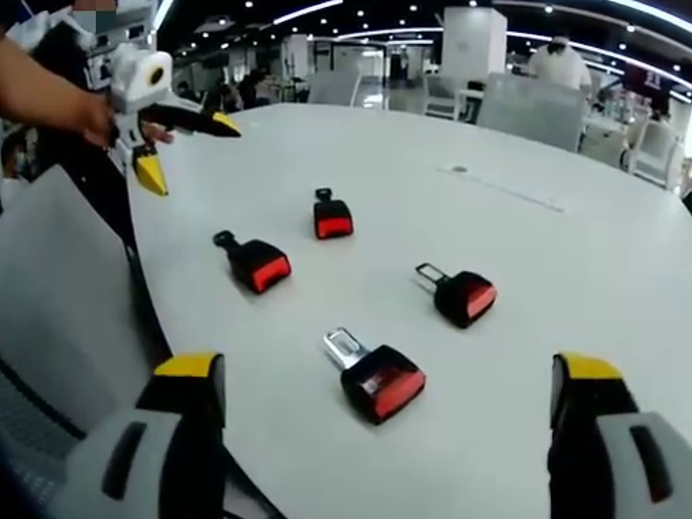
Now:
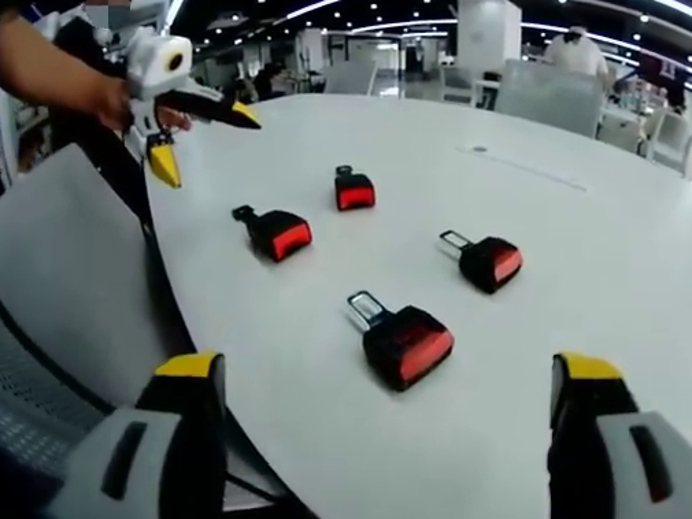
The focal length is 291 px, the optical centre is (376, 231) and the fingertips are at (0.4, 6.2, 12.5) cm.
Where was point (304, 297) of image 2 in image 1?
[285, 331]
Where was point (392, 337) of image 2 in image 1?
[368, 376]
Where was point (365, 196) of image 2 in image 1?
[343, 226]
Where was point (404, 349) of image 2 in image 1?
[379, 387]
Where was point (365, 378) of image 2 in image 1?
[343, 413]
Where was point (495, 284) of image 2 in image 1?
[468, 319]
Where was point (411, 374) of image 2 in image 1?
[386, 410]
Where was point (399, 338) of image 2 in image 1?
[374, 378]
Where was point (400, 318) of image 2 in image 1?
[376, 357]
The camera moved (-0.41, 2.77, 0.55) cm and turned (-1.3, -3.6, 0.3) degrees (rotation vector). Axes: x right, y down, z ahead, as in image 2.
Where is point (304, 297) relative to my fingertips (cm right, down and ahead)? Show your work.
Match in image 1: (285, 331)
Lens distortion: too large to triangulate
Depth by eye ≈ 24.7 cm
Right of the camera ≈ -6.3 cm
Down from the camera ≈ 5.9 cm
From the fingertips = (right, down, depth) - fingertips = (-6.3, 5.9, 24.7) - (0.4, 6.2, 12.5) = (-6.7, -0.3, 12.2) cm
Would closing now pinch that exact spot? no
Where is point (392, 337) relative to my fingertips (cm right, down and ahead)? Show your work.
Match in image 1: (368, 376)
Lens distortion: too large to triangulate
Depth by eye ≈ 17.8 cm
Right of the camera ≈ 1.1 cm
Down from the camera ≈ 6.8 cm
From the fingertips = (right, down, depth) - fingertips = (1.1, 6.8, 17.8) - (0.4, 6.2, 12.5) = (0.7, 0.6, 5.3) cm
Would closing now pinch that exact spot? no
